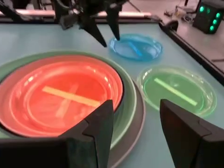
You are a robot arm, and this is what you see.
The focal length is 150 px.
distance from the red-orange plate at [60, 95] to the grey plate at [138, 116] (cm) ... 13
viewer distance to point [93, 105] (cm) ... 24
closest to lens, the grey plate at [138, 116] or the small translucent green plate at [177, 91] ... grey plate
Distance (point [126, 97], the small translucent green plate at [177, 91]) (cm) ... 13
point [69, 15]/point [126, 97] farther from lens ... point [69, 15]
the red-orange plate at [60, 95] depth (cm) ... 25
distance point [69, 15] to point [93, 105] (cm) ... 19
point [215, 12] z-depth (cm) ... 270
